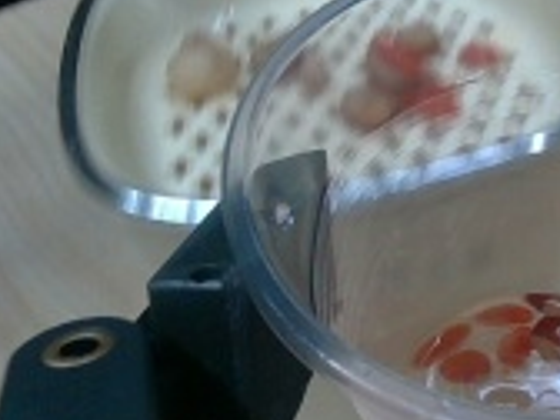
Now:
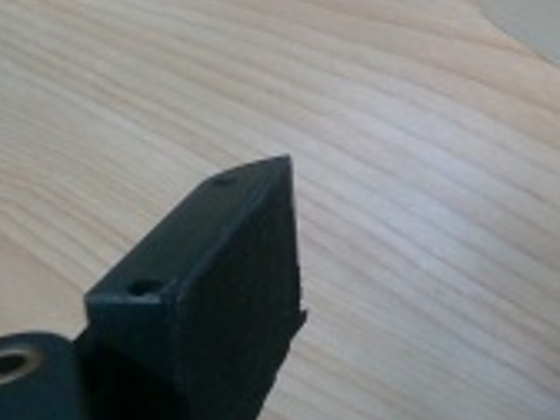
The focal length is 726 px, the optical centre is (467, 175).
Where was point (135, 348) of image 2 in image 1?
on the gripper
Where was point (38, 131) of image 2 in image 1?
out of view
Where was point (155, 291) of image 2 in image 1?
on the gripper
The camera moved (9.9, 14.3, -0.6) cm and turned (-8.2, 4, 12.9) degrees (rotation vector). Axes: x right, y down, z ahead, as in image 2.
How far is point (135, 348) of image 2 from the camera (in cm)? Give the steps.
In image 1: it moves with the camera, so can't triangulate
Estimated depth ≈ 6.7 cm
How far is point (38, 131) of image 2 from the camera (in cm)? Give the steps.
In image 1: out of view, so can't triangulate
Estimated depth ≈ 21.4 cm
